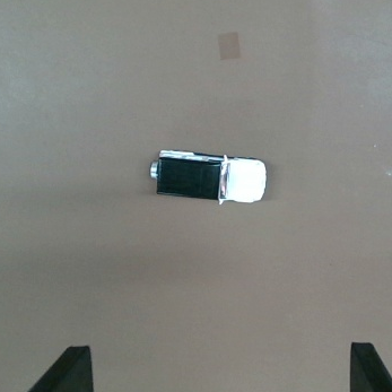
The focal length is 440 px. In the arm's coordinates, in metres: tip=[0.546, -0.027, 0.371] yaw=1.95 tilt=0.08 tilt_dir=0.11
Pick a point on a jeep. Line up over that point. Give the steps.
Jeep: at (211, 178)
Where the gripper would land: (249, 189)
Offset right in the picture: about -0.041 m
Offset up in the picture: about 0.018 m
Picture right, in the arm's axes = (cos(yaw), sin(yaw)) = (cos(1.95), sin(1.95)) = (-0.370, 0.929)
Picture up, in the arm's axes = (-sin(yaw), cos(yaw)) = (-0.929, -0.370)
Move = offset right * picture right + offset up * picture up = -0.041 * (-0.370, 0.929) + 0.018 * (-0.929, -0.370) = (-0.002, -0.045) m
New position = tip + move = (0.546, -0.027) + (-0.002, -0.045) = (0.544, -0.072) m
Length of the move = sqrt((-0.002)^2 + (-0.045)^2) = 0.045 m
Already lined up (within 0.02 m)? 0.045 >= 0.02, so no
